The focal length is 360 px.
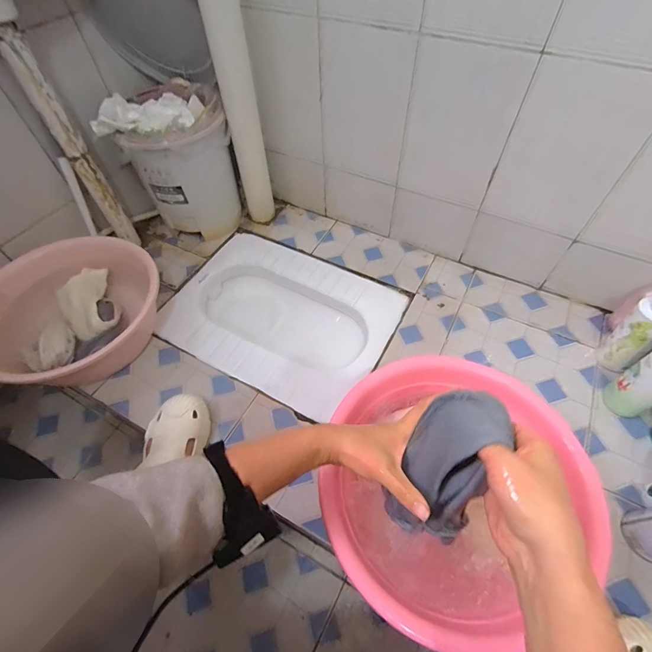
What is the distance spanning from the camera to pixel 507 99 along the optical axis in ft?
2.03

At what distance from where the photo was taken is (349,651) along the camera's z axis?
0.59 metres

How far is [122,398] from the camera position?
2.390 ft

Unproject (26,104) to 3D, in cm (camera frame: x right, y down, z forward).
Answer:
(-62.0, -45.9, 73.7)

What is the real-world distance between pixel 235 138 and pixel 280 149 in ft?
0.37

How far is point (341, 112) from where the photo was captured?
781 millimetres

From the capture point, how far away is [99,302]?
2.454 feet

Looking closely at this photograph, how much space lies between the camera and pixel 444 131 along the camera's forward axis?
70.9cm

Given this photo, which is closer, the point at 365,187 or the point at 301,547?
the point at 301,547

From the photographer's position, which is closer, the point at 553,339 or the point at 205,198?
the point at 553,339

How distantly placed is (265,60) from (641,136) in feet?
2.32

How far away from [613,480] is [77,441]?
3.594 feet

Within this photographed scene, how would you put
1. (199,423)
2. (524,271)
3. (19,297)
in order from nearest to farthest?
(199,423) < (19,297) < (524,271)

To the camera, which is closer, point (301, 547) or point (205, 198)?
point (301, 547)

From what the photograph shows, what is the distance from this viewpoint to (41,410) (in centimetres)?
84.6

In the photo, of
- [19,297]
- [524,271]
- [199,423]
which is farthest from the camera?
[524,271]

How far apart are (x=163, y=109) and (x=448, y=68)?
1.880ft

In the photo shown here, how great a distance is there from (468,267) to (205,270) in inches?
26.71

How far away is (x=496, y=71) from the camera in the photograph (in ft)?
1.97

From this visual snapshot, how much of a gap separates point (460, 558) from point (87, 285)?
0.87 meters

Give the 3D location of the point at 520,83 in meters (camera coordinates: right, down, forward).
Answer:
(0.323, -0.402, 0.590)

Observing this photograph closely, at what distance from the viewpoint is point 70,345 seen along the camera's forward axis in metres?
0.70

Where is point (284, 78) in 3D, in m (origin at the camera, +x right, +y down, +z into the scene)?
(-0.090, -0.541, 0.780)
